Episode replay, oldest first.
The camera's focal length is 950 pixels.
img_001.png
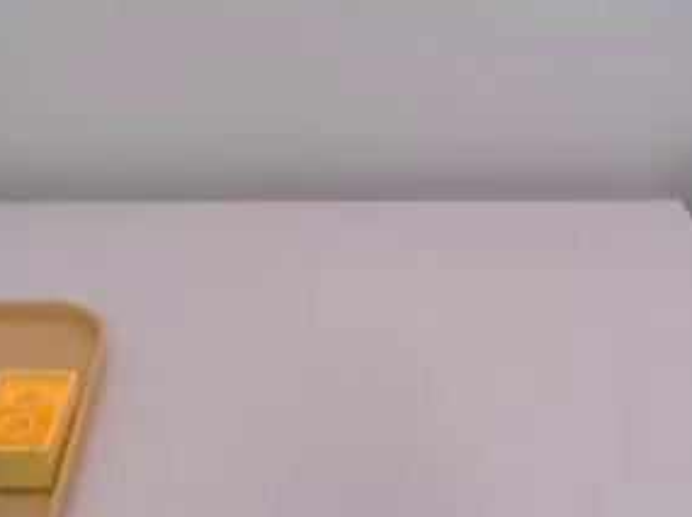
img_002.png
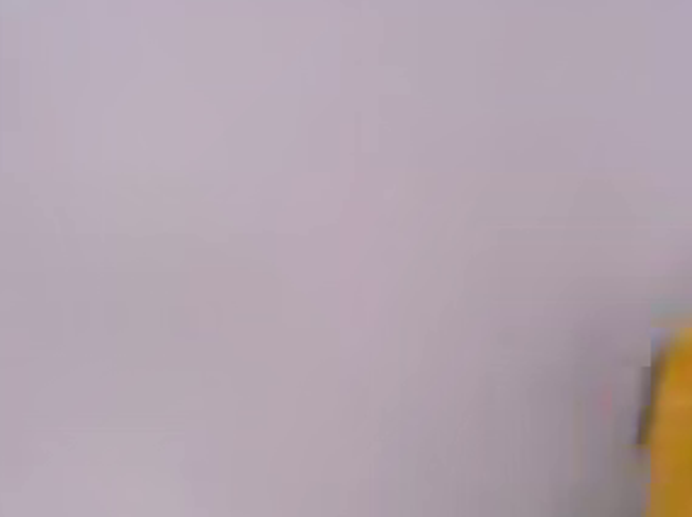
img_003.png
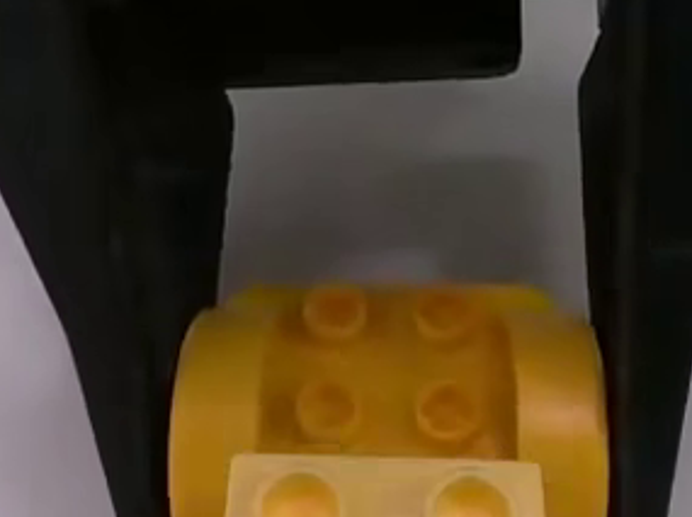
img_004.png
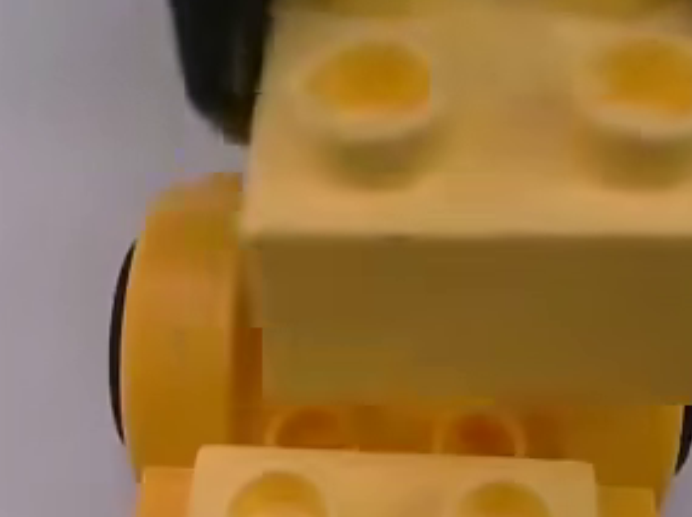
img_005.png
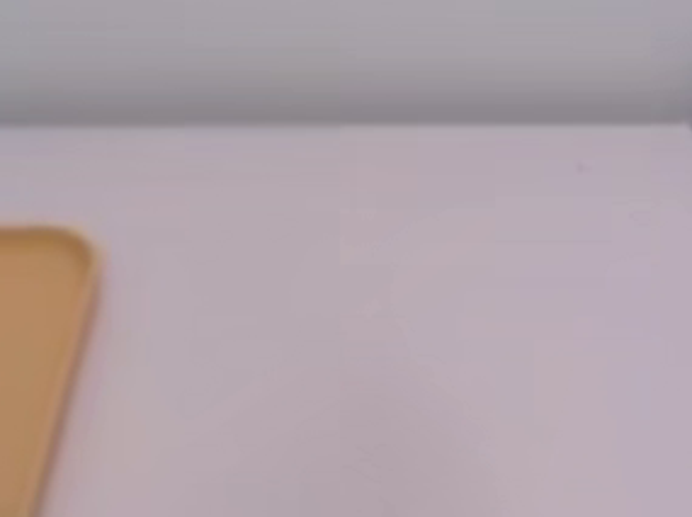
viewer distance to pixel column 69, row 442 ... 34.3 centimetres
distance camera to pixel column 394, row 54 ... 55.9 centimetres
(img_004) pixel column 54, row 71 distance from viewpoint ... 17.7 centimetres
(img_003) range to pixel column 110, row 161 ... 11.6 centimetres
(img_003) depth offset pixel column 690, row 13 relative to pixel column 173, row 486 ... -2.7 centimetres
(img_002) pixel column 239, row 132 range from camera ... 31.1 centimetres
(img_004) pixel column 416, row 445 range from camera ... 9.0 centimetres
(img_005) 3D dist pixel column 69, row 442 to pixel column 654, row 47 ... 40.4 centimetres
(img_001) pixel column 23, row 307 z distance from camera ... 45.4 centimetres
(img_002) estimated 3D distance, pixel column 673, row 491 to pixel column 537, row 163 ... 9.7 centimetres
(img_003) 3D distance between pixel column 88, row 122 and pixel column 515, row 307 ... 6.1 centimetres
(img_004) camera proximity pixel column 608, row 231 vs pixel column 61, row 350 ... Pixel column 608, row 231
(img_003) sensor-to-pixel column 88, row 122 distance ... 11.3 centimetres
